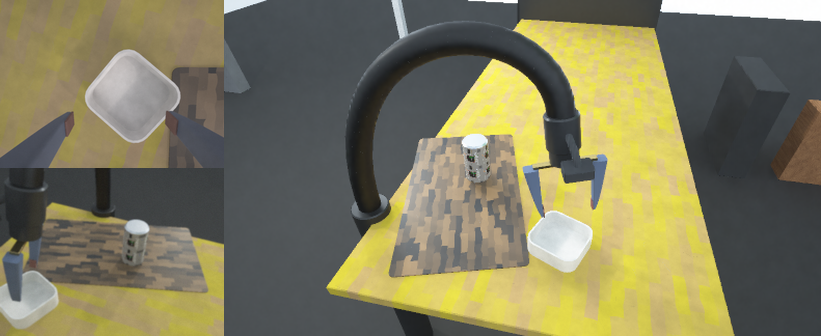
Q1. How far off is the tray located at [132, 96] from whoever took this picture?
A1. 0.226m

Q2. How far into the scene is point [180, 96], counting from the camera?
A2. 0.219m

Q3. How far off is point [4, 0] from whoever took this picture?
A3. 0.243m

